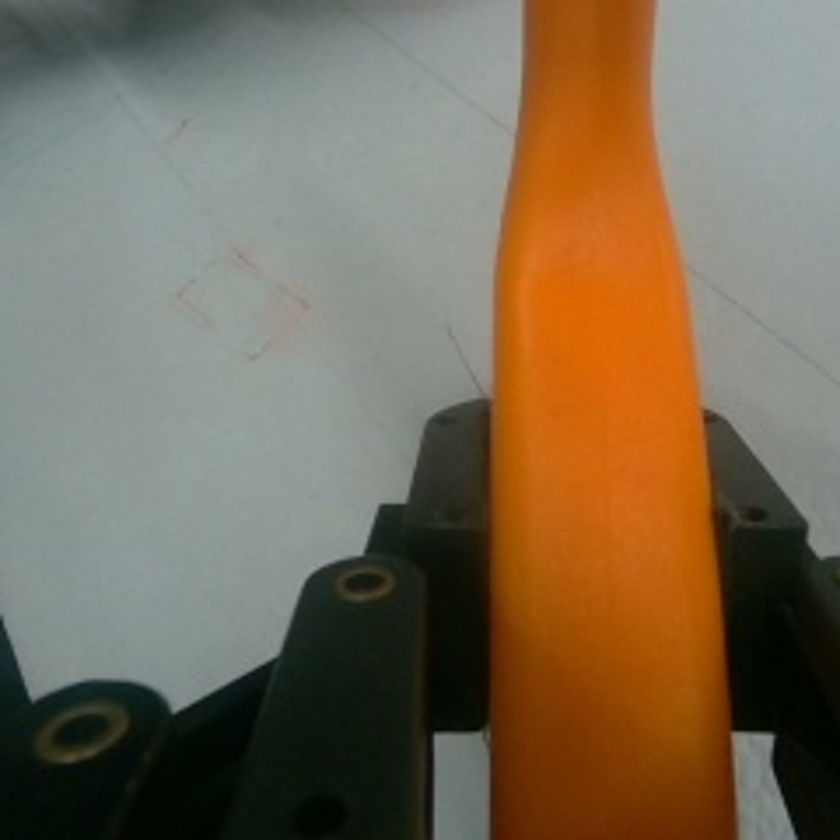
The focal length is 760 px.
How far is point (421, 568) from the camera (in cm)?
7.8
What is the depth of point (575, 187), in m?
0.09
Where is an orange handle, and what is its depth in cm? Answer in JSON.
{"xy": [610, 701], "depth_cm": 7.0}
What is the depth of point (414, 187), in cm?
24.3
